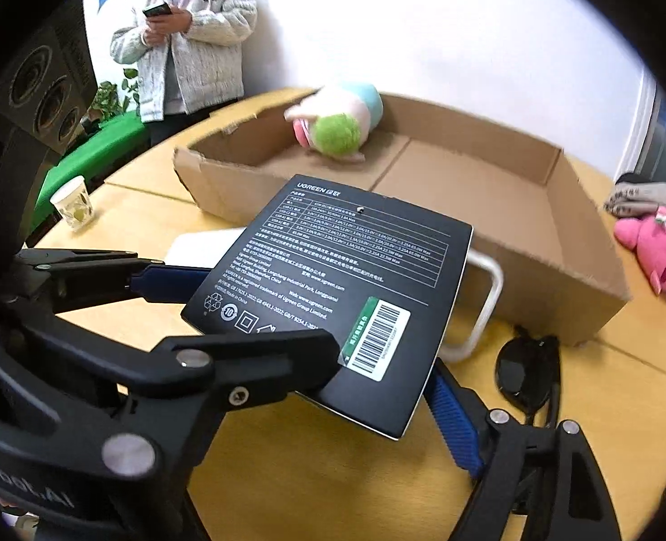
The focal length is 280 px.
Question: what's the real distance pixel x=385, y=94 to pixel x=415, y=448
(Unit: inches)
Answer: 20.1 inches

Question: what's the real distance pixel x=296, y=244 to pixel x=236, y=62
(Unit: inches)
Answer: 41.7 inches

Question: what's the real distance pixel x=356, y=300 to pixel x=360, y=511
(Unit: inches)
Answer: 5.1 inches

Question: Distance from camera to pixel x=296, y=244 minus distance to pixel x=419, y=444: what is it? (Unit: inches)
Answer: -1.0 inches

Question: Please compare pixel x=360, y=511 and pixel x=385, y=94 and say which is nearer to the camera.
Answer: Pixel x=360, y=511

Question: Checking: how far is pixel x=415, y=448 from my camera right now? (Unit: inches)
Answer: 5.6 inches

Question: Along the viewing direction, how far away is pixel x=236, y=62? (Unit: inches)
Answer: 30.3 inches

